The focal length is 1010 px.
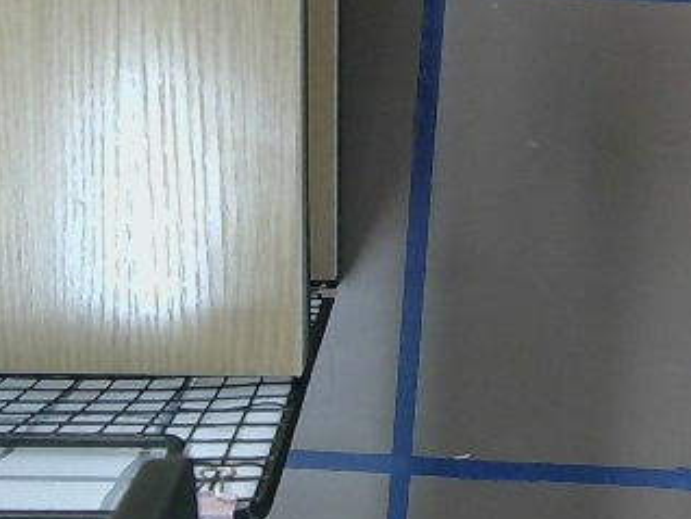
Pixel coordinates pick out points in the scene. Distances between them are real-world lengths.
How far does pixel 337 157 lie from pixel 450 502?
0.586 ft

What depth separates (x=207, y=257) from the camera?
1.332 ft

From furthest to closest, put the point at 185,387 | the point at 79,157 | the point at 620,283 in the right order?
the point at 620,283
the point at 185,387
the point at 79,157

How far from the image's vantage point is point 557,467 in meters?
0.490

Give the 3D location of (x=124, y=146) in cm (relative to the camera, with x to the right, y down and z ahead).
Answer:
(-8.4, -4.4, 39.3)

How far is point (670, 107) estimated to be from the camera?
46.1cm

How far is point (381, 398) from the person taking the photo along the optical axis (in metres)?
0.488

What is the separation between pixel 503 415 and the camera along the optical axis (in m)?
0.487

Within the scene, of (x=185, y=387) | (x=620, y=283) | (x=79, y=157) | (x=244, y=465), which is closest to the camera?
(x=244, y=465)

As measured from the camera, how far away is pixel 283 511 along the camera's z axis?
500 millimetres

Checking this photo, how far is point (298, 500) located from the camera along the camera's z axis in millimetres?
498

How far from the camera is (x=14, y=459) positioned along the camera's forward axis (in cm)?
35.8

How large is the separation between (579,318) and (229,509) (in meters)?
0.227

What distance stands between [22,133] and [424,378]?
21.4 centimetres

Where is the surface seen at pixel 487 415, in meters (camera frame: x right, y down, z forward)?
(0.069, 0.076, 0.488)

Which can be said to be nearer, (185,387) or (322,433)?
(185,387)

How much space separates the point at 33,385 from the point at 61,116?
11.5 cm

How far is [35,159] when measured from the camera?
39.3cm

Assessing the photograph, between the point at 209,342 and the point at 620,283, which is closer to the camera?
the point at 209,342

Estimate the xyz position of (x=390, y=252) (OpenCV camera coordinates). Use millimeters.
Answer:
(21, -3, 476)

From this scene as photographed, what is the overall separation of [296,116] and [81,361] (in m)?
0.130

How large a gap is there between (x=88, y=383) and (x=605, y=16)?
28.2 cm

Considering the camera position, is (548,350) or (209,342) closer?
(209,342)
